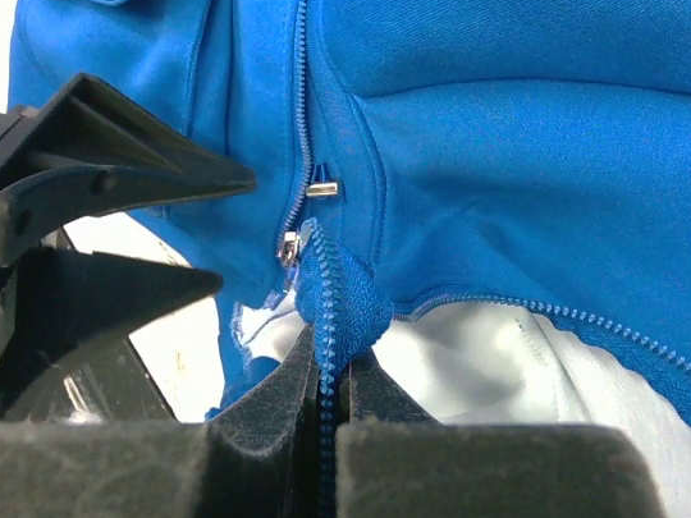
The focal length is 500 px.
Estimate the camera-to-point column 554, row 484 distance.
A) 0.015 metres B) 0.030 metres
B)
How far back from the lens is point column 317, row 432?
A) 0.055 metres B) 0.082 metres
B)
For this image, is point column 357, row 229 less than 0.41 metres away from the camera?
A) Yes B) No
A)
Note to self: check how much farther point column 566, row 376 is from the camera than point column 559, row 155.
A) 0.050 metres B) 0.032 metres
A)
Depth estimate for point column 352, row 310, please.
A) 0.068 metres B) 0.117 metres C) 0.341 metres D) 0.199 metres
B)
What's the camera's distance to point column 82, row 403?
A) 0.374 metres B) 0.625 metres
A)
